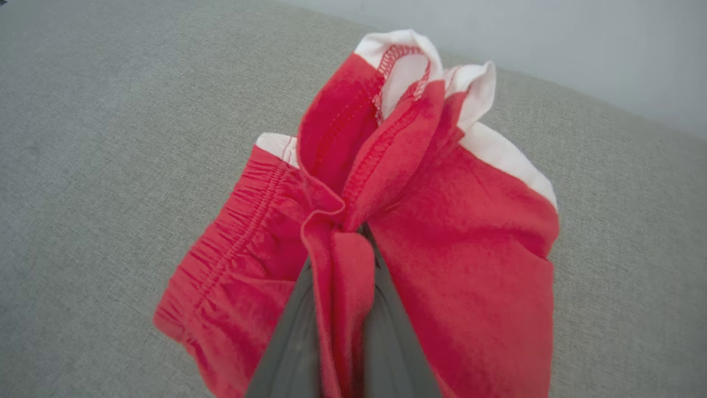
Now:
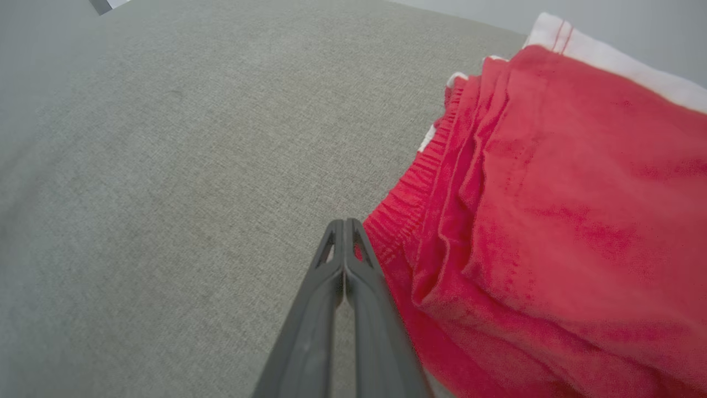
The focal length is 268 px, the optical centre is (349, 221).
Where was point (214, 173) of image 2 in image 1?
[69, 242]
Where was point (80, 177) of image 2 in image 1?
out of view
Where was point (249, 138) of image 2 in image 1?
[102, 200]
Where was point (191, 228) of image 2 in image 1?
[51, 301]
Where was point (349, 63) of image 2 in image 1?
[206, 101]
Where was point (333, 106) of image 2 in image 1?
[185, 157]
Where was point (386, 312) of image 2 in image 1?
on the gripper
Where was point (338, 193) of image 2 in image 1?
[182, 255]
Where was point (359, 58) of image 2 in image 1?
[217, 94]
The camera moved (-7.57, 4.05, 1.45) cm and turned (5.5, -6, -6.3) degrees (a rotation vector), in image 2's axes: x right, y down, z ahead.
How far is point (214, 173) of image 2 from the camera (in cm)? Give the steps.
In image 1: (69, 242)
Lens distortion: too large to triangulate
Depth ≈ 16.4 cm
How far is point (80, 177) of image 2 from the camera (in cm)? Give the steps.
In image 1: out of view, so can't triangulate
Depth ≈ 18.4 cm
